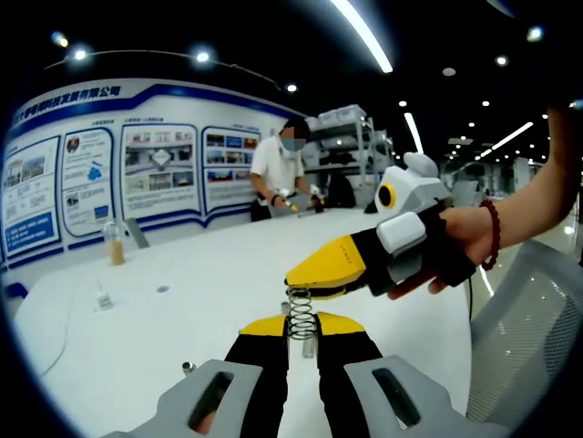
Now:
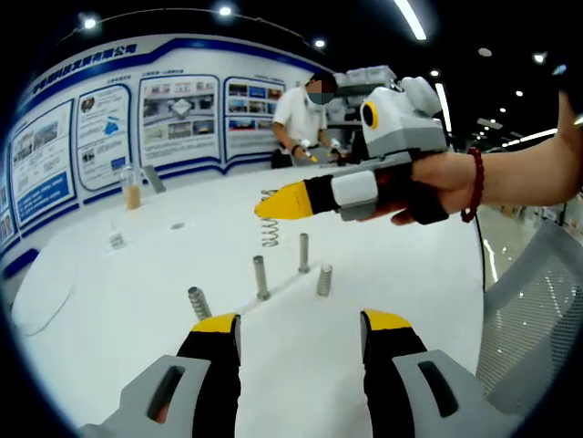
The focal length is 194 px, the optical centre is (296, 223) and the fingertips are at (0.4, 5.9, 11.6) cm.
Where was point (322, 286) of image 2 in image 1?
[307, 348]
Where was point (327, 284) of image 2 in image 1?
[312, 346]
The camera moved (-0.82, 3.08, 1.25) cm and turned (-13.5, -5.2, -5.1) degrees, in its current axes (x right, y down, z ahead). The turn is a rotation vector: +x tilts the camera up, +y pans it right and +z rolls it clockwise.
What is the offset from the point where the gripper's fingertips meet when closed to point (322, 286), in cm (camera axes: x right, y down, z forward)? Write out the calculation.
Match in image 1: (307, 348)
Lens distortion: too large to triangulate
Depth: about 23.5 cm
Right of the camera: about 3.2 cm
Down from the camera: about 7.9 cm
Offset = (right, down, depth) - fingertips = (3.2, 7.9, 23.5) - (0.4, 5.9, 11.6) = (2.8, 2.0, 11.9) cm
If I closed now, would that point be between the fingertips? no
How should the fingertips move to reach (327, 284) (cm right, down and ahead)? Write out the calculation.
Match in image 1: (312, 346)
Lens distortion: too large to triangulate
Depth: about 23.6 cm
Right of the camera: about 3.9 cm
Down from the camera: about 7.8 cm
Offset = (right, down, depth) - fingertips = (3.9, 7.8, 23.6) - (0.4, 5.9, 11.6) = (3.5, 1.9, 12.0) cm
If I closed now, would that point be between the fingertips? no
